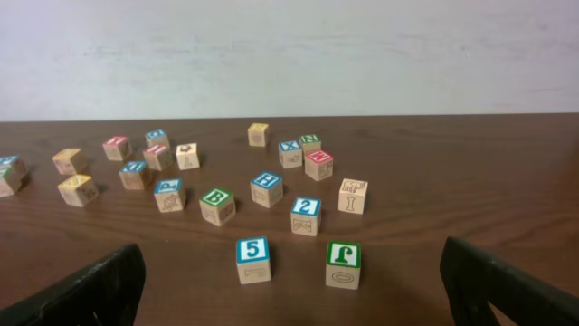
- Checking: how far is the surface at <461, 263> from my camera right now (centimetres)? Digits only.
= 8.3
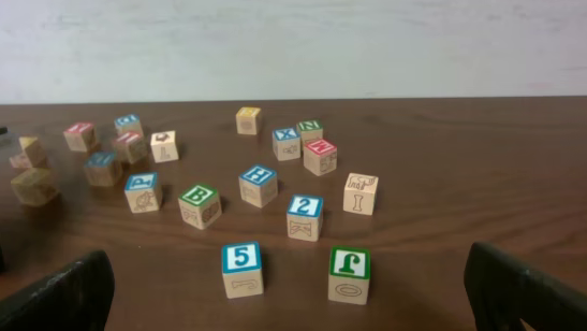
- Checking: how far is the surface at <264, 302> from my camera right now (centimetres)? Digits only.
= 27.8
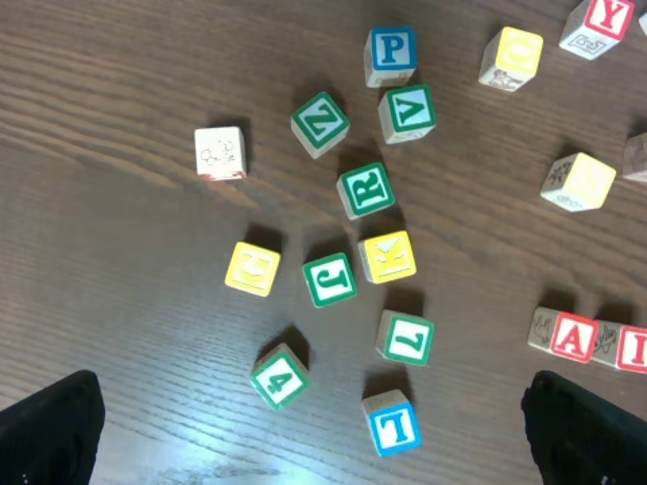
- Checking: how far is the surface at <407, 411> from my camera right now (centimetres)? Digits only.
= 29.1
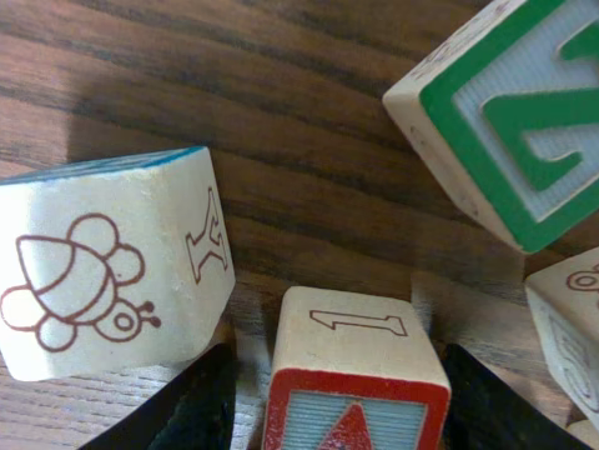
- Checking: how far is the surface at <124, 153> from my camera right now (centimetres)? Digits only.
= 8.5
